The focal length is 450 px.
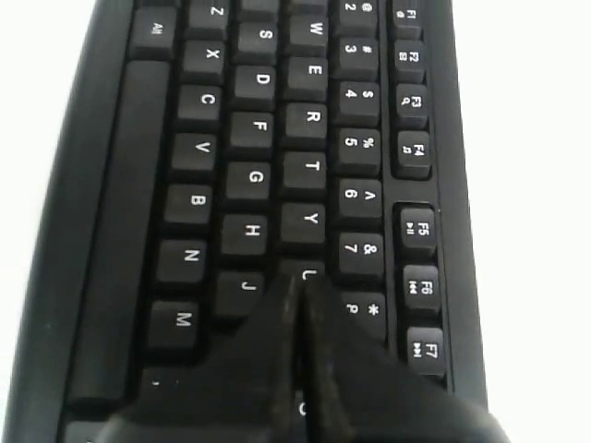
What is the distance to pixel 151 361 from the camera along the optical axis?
0.13 metres

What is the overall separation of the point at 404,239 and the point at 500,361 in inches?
2.26

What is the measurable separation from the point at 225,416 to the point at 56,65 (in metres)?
0.17

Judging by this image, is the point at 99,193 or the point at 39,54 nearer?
the point at 99,193

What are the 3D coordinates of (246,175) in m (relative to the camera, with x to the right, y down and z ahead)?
(-0.017, -0.009, 0.152)

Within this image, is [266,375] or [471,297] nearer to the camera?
[266,375]

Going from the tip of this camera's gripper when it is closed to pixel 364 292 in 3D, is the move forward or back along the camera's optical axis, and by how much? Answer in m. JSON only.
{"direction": "forward", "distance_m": 0.022}

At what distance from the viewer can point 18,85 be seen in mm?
177

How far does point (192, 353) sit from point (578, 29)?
20.9 cm

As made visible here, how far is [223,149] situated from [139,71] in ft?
0.14

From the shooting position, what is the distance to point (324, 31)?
172mm

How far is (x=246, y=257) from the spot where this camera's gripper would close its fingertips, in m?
0.03

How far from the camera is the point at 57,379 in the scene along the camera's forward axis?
0.13 m

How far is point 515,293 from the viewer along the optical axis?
167 millimetres

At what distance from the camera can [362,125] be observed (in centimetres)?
16.3

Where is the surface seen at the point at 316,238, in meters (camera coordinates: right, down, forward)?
(0.007, 0.012, 0.146)

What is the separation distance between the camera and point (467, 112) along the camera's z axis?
0.619 ft

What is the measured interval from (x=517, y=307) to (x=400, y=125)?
0.08 m

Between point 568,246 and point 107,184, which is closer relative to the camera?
point 107,184

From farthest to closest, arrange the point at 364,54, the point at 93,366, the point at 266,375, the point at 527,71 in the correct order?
the point at 527,71, the point at 364,54, the point at 93,366, the point at 266,375

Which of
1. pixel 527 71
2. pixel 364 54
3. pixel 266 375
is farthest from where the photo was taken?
pixel 527 71

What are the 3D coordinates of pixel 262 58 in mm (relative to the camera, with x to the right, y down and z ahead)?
(-12, -53, 168)

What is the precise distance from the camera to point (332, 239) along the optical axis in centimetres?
14.7

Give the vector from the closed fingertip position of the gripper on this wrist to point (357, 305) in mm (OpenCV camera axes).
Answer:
(18, -2, 19)

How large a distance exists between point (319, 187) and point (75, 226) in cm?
8.0

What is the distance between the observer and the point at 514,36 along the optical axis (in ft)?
0.66

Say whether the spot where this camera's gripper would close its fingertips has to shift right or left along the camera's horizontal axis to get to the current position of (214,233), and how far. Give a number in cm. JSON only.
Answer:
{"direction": "left", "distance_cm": 2.8}
